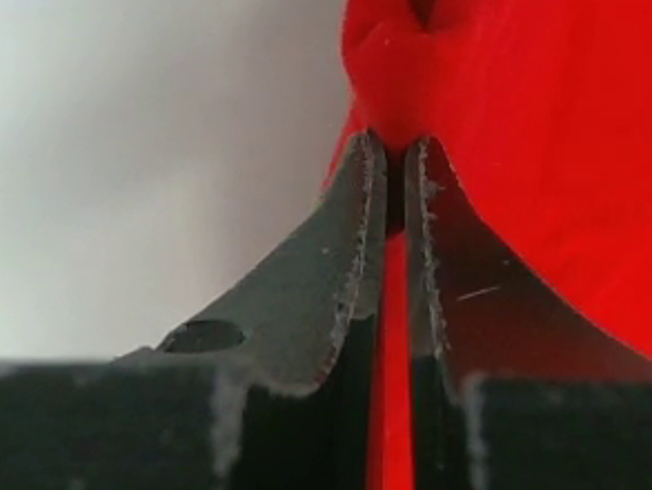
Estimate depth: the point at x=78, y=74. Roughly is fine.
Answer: 0.24 m
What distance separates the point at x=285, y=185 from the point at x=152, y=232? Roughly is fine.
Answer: 0.04 m
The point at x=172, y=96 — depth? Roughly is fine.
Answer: 0.25 m
